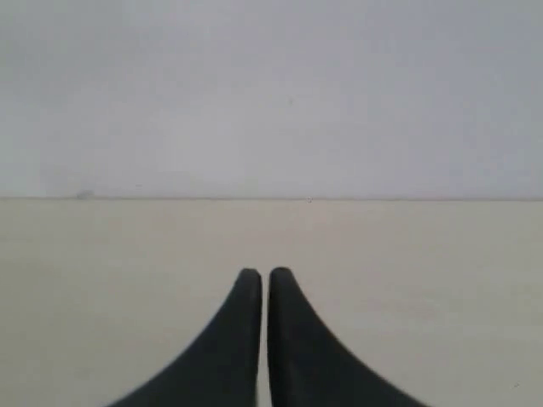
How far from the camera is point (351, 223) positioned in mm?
351

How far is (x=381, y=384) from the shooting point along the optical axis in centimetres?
6.7

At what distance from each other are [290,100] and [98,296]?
0.203m

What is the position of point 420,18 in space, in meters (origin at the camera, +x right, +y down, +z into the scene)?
(0.095, -0.118, 0.265)

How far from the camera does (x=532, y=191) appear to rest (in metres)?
0.351

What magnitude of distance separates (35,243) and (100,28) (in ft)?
0.645

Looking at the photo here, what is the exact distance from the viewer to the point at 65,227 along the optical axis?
0.382 meters

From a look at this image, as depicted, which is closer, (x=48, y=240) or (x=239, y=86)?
(x=239, y=86)

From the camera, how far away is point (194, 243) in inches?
13.81

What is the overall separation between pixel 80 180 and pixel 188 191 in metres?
0.100

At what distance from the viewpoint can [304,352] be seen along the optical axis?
0.077 metres

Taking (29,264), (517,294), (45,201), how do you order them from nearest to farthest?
(517,294) → (29,264) → (45,201)

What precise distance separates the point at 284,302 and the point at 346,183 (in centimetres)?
27.6

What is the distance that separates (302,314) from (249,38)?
0.770 feet

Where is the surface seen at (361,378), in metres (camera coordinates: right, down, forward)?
(0.014, 0.028, 0.068)

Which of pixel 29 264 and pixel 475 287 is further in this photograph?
pixel 29 264

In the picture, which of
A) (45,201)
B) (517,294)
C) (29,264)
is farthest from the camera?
(45,201)

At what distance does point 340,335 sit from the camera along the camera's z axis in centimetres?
27.2

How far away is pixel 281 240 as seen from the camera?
0.344 meters

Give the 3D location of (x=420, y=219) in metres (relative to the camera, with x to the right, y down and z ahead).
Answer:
(0.122, 0.013, 0.347)

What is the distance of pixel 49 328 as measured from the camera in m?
0.298

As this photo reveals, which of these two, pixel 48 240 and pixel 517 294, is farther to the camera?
pixel 48 240

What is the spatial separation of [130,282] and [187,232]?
0.062 m
